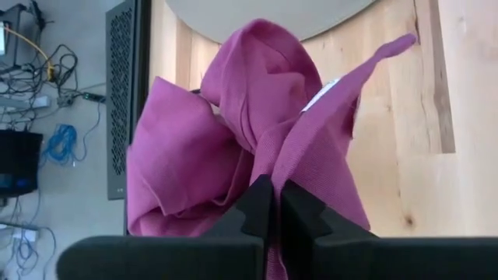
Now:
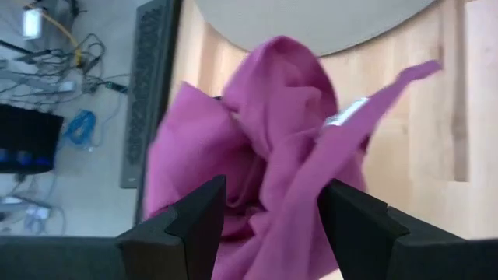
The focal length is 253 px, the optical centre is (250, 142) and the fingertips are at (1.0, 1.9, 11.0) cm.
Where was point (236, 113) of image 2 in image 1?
[216, 106]
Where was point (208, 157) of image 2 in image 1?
[189, 155]
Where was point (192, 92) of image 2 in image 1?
[167, 86]
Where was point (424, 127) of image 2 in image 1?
[407, 103]
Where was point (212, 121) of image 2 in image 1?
[191, 116]
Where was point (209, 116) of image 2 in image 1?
[188, 111]
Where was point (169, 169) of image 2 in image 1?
[147, 171]
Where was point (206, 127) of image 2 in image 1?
[185, 123]
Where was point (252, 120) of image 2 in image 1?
[233, 111]
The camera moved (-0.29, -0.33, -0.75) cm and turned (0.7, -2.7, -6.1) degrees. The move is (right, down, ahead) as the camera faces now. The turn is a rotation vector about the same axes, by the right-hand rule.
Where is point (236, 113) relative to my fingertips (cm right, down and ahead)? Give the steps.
In image 1: (216, 106)
Lens distortion: small
Without the rotation = (216, 106) rotated by (-0.7, 2.7, 6.1) degrees = (232, 107)
Parallax in y = 107 - 113 = -6 px, too small to triangulate
Depth by eye ≈ 13.7 cm
Right of the camera = (x - centre x) * depth / focal length = (236 - 250) * 13.7 / 253 = -0.8 cm
Down from the camera = (y - centre y) * depth / focal length = (113 - 142) * 13.7 / 253 = -1.6 cm
From the fingertips = (right, down, depth) - fingertips = (-0.8, -1.6, 13.7) - (1.0, 1.9, 11.0) = (-1.8, -3.5, 2.7) cm
Between the fingers? no
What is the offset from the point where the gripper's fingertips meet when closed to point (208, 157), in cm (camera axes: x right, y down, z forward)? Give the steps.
In image 1: (189, 155)
Lens distortion: small
Without the rotation = (189, 155) rotated by (-0.7, 2.7, 6.1) degrees = (200, 152)
Parallax in x = 200 - 208 = -8 px, too small to triangulate
Depth by eye ≈ 13.9 cm
Right of the camera = (x - centre x) * depth / focal length = (208 - 250) * 13.9 / 253 = -2.3 cm
Down from the camera = (y - centre y) * depth / focal length = (157 - 142) * 13.9 / 253 = 0.8 cm
From the fingertips = (right, down, depth) - fingertips = (-2.3, 0.8, 13.9) - (1.0, 1.9, 11.0) = (-3.3, -1.1, 2.9) cm
Between the fingers? no
